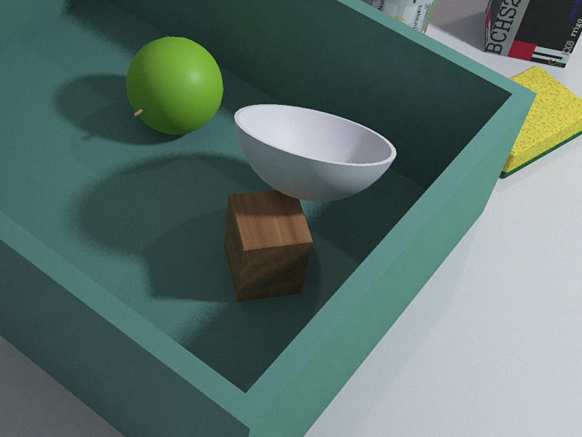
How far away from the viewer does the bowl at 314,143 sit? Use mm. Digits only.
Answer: 570
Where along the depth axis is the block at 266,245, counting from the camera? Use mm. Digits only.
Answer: 501
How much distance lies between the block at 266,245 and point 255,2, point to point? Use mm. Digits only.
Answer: 215
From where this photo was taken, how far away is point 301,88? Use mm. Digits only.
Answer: 645
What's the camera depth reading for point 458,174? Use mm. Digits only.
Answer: 475
